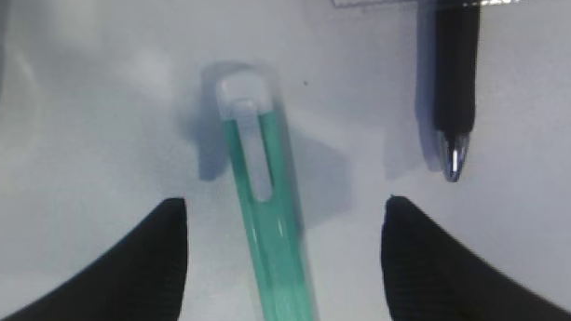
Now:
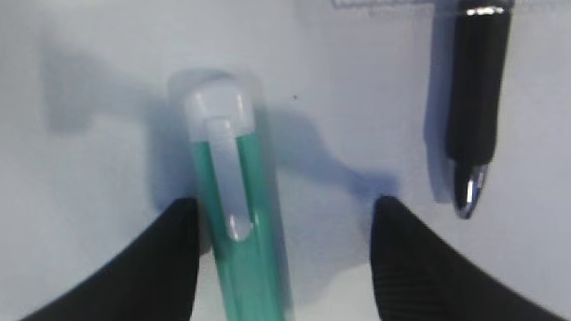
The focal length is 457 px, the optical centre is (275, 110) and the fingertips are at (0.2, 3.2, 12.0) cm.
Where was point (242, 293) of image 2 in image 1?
[267, 248]
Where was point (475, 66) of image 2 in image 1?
[452, 50]
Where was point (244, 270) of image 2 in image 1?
[267, 228]
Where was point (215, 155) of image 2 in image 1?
[241, 131]
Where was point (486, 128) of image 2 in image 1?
[467, 103]
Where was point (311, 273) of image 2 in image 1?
[324, 227]
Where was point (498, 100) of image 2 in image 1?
[475, 79]
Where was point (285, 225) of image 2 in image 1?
[301, 193]
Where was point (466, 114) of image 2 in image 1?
[447, 91]
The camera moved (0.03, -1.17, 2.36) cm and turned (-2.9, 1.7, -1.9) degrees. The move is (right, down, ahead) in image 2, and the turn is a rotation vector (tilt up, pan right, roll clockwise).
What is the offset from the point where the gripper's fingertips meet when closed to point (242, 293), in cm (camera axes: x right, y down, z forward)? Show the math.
Same point in image 1: (267, 248)
Lens distortion: small
Without the rotation = (267, 248) rotated by (2.9, -1.7, 1.9) degrees = (249, 223)
Disparity in y = 223 - 293 = -70 px
Pixels from centre = 223 - 110 = 113 px
Depth = (focal length * move down - pixels from centre * move ahead) / disparity = (457 * (-1.17) - 113 * 2.36) / (-70) = (-534.69 - 266.68) / (-70) = -801.37 / (-70) = 11.4 cm
Right of the camera = (x - centre x) * depth / focal length = (242 - 275) * 11.4 / 457 = -0.8 cm
Down from the camera = (y - centre y) * depth / focal length = (293 - 110) * 11.4 / 457 = 4.6 cm
Offset = (right, down, depth) - fingertips = (-0.8, 4.6, 11.4) - (0.2, 3.2, 12.0) = (-1.0, 1.4, -0.6) cm
Between the fingers? maybe
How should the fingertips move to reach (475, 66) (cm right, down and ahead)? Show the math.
Same point in image 1: (452, 50)
Lens distortion: small
Without the rotation = (452, 50) rotated by (2.9, -1.7, 1.9) degrees = (440, 33)
Disparity in x = 440 - 475 = -35 px
Pixels from centre = 440 - 275 = 165 px
Depth = (focal length * move right - pixels from centre * move ahead) / disparity = (457 * 0.03 - 165 * 2.36) / (-35) = (13.71 - 389.4) / (-35) = -375.69 / (-35) = 10.7 cm
Right of the camera = (x - centre x) * depth / focal length = (475 - 275) * 10.7 / 457 = 4.7 cm
Down from the camera = (y - centre y) * depth / focal length = (66 - 110) * 10.7 / 457 = -1.0 cm
Offset = (right, down, depth) - fingertips = (4.7, -1.0, 10.7) - (0.2, 3.2, 12.0) = (4.5, -4.2, -1.3) cm
Between the fingers? no
